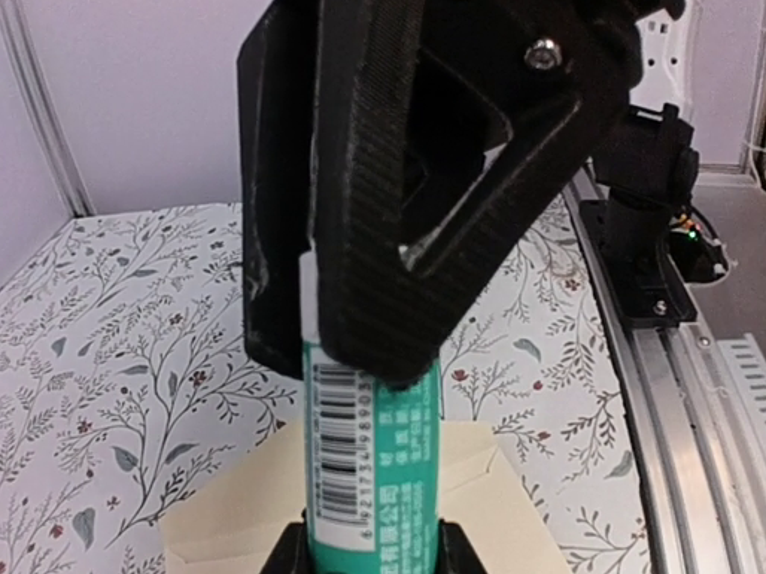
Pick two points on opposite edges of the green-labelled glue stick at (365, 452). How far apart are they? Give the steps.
Physical size ≈ 2.0 cm
Edge pixels: (307, 454), (436, 450)
Size in pixels = sqrt((436 - 307)^2 + (454 - 450)^2) = 129 px
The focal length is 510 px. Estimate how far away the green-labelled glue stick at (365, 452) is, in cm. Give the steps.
Distance = focal length * physical size / size in pixels = 510 * 2.0 / 129 = 7.9 cm
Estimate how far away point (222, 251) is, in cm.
54.4
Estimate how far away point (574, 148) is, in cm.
8.5
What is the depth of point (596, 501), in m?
0.262
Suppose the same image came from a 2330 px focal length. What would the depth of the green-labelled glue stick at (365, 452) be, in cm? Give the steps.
Distance = focal length * physical size / size in pixels = 2330 * 2.0 / 129 = 36.1 cm
